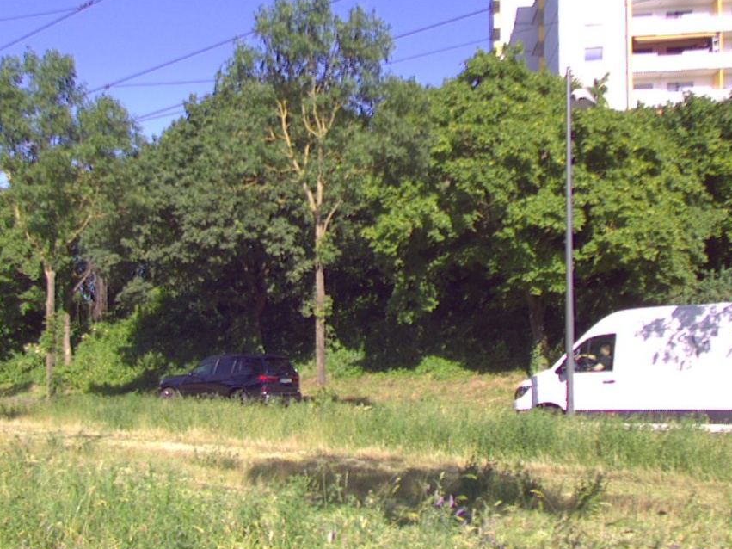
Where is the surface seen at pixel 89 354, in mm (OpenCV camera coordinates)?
(-14313, 4027, 43039)

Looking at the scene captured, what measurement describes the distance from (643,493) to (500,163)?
1794 cm

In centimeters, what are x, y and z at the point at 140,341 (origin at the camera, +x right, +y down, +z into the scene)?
(-1086, 309, 4030)

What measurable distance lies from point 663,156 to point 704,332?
13.6 meters

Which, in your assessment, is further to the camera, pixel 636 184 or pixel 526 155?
pixel 636 184

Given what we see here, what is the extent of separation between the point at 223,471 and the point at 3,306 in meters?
41.3

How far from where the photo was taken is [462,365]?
1240 inches

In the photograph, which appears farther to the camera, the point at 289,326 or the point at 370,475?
the point at 289,326

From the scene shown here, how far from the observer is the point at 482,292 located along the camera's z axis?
35.9m

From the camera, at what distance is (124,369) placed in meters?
38.9

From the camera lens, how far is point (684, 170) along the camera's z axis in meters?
32.8

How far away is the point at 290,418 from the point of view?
1451cm

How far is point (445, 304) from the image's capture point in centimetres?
3655

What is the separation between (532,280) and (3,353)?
30811 mm

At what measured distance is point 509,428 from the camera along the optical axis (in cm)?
1144

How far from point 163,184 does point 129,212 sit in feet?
19.6

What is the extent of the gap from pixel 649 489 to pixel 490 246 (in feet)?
69.5

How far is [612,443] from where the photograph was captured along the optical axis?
1036 centimetres

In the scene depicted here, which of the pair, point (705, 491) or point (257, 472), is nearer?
point (705, 491)

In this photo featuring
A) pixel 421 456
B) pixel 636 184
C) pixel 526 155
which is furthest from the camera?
pixel 636 184

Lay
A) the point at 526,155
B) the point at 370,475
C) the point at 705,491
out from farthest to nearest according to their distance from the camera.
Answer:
the point at 526,155 → the point at 370,475 → the point at 705,491

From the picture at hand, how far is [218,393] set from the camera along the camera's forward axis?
58.1ft

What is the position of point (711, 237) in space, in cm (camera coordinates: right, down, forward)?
(1238, -120, 3302)
